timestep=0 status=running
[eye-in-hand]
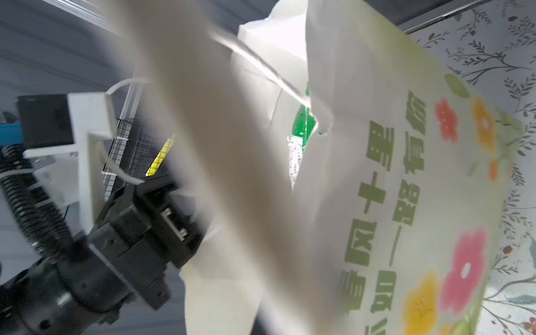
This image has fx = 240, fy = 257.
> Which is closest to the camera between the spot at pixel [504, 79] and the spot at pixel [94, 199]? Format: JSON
{"answer": "spot at pixel [94, 199]"}
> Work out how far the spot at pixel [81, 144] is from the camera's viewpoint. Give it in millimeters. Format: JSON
{"answer_mm": 165}
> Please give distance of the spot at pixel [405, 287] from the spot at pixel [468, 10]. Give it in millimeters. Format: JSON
{"answer_mm": 430}
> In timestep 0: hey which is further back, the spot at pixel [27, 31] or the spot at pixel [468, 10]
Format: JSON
{"answer": "spot at pixel [27, 31]"}
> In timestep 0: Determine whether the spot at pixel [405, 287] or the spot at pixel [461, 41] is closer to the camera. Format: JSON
{"answer": "spot at pixel [405, 287]"}
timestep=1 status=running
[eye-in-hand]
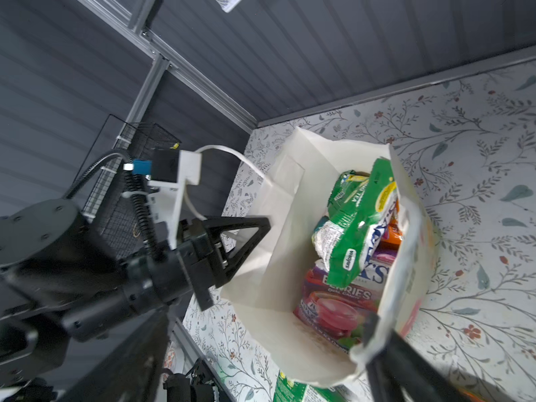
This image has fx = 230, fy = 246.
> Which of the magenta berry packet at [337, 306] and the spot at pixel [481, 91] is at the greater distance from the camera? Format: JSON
{"answer": "spot at pixel [481, 91]"}
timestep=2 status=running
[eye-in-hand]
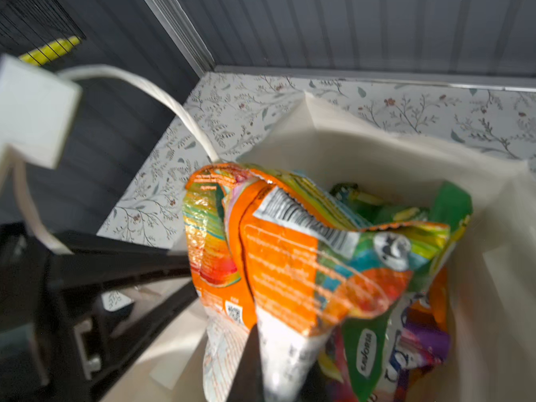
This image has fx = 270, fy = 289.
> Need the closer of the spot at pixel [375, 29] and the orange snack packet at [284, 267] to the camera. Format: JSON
{"answer": "orange snack packet at [284, 267]"}
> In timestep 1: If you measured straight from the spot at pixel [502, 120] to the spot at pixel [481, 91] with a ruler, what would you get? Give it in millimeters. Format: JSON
{"answer_mm": 67}
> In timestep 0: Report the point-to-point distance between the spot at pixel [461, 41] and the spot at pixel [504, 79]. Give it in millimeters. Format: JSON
{"answer_mm": 90}
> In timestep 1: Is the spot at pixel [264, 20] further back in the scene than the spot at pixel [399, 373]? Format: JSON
{"answer": true}
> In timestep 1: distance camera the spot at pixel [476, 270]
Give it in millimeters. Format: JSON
{"answer_mm": 313}
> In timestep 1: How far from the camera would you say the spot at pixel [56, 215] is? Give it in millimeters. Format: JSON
{"answer_mm": 168}
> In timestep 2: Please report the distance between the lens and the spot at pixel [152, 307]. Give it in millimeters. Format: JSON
{"answer_mm": 155}
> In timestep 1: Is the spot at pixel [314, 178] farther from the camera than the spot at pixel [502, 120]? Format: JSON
{"answer": false}
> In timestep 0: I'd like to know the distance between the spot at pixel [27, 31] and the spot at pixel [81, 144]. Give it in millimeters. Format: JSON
{"answer_mm": 651}
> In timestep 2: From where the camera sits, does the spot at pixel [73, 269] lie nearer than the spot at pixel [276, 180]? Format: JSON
{"answer": false}
